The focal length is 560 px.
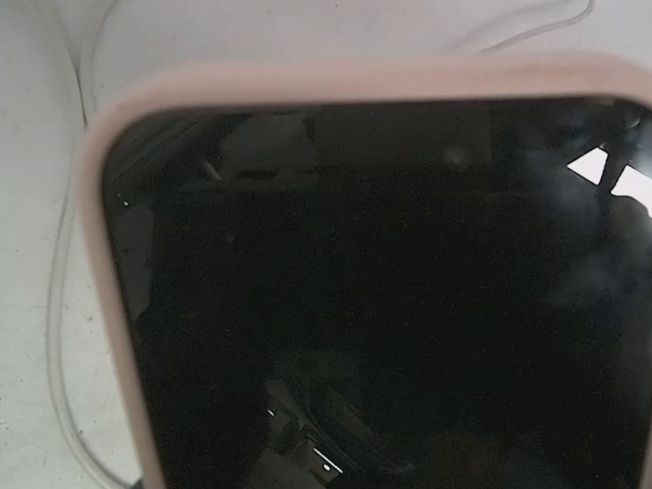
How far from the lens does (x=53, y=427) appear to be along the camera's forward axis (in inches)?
10.87

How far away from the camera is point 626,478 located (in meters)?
0.086

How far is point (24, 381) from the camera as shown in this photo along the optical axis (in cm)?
26.9

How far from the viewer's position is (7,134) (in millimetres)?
258

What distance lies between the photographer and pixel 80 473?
0.929 feet

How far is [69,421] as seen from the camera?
0.277m

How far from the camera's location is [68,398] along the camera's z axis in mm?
278

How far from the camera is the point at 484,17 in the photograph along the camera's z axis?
0.384m
